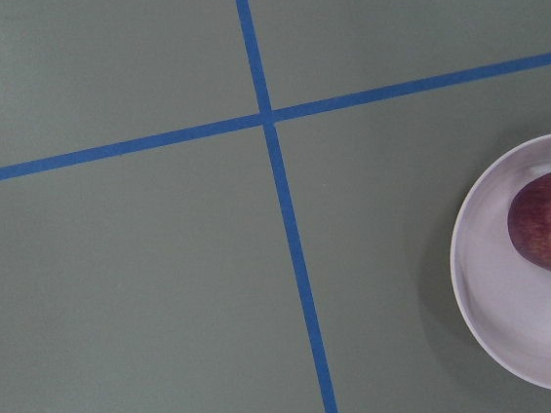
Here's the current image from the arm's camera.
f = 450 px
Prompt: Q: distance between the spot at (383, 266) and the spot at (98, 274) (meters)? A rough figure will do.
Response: 0.23 meters

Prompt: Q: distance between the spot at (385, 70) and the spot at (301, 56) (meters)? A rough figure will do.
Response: 0.07 meters

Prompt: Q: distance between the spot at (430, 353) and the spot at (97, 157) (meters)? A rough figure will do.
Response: 0.31 meters

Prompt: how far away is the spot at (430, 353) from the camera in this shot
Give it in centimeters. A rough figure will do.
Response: 37 centimeters

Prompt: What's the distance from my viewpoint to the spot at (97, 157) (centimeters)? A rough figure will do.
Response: 37 centimeters

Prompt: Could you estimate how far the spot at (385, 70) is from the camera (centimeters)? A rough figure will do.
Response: 38 centimeters

